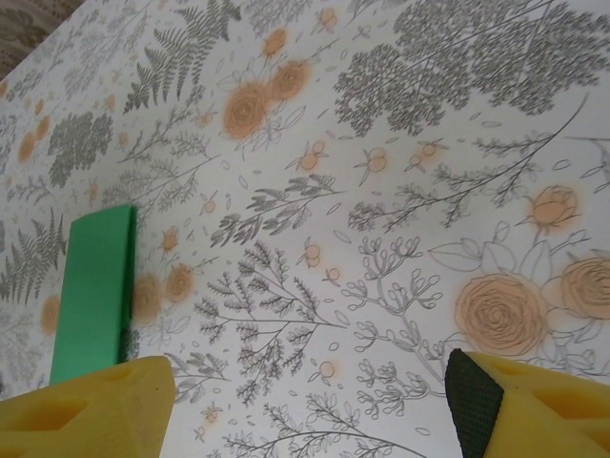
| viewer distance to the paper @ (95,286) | 32.7 centimeters |
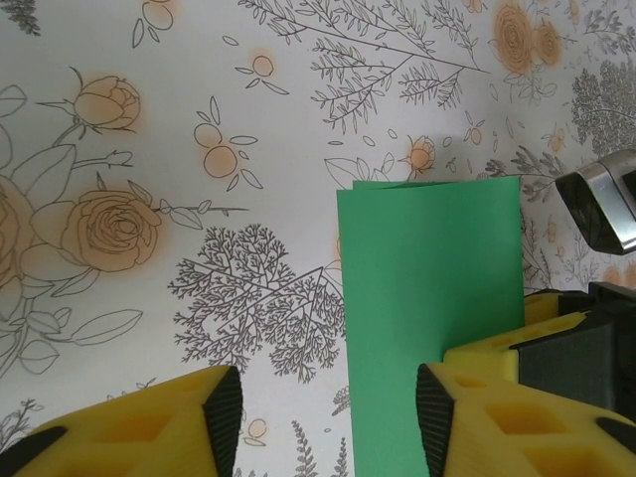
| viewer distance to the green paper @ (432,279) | 17.7 centimeters |
